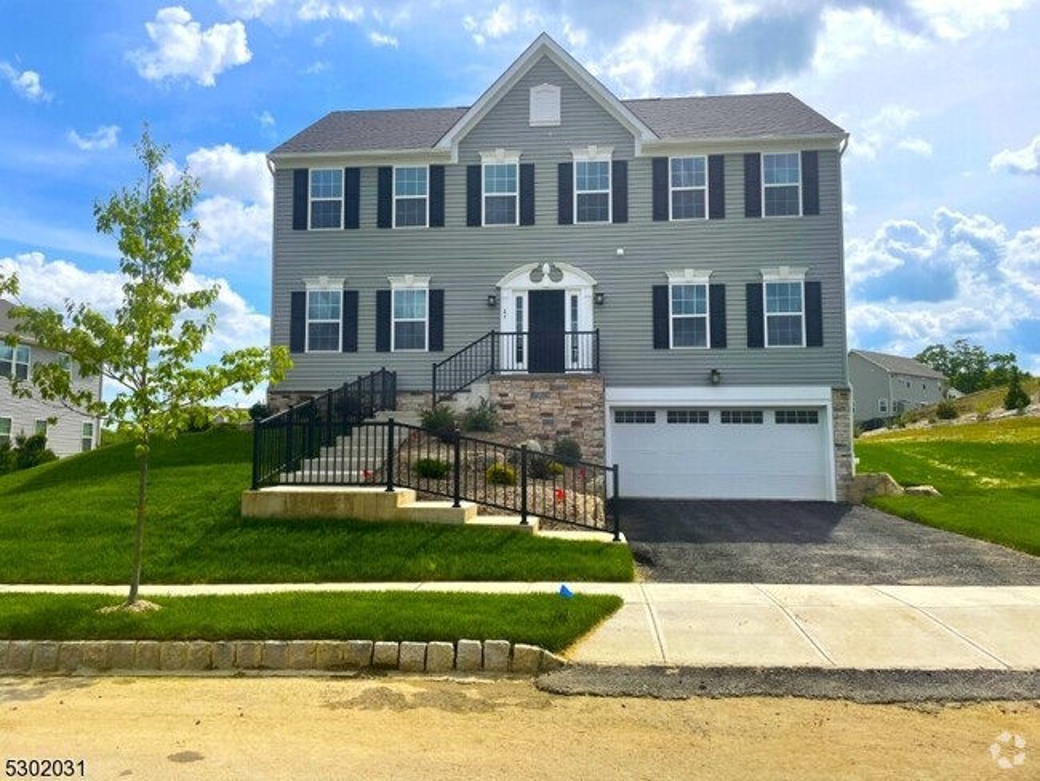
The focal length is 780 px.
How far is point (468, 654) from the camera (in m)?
6.371
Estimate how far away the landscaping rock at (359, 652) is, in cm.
644.5
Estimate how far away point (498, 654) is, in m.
6.363
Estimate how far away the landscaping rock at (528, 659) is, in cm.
633.2
